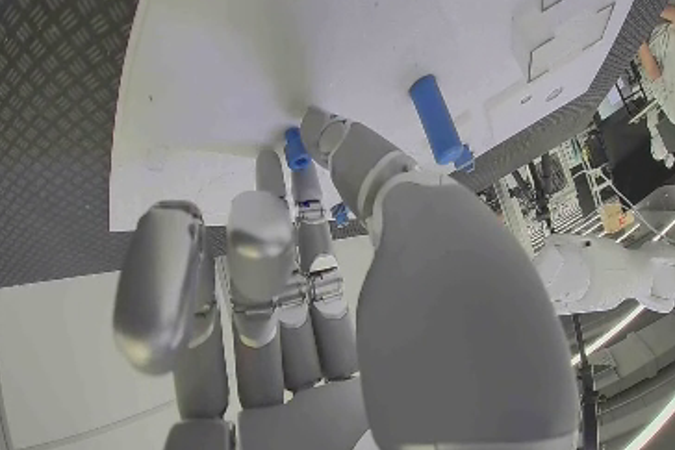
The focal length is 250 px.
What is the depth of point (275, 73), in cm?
9.7
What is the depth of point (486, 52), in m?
0.134
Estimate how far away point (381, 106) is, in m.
0.153
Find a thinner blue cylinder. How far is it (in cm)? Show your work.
Location: (440, 130)
Opposite edges: (420, 78), (452, 162)
Size in the image = sqrt((452 - 420)^2 + (162 - 78)^2) = 90 px
Actual size: about 4.3 cm
Depth = focal length * actual size / size in the image = 250 * 4.3 / 90 = 11.9 cm
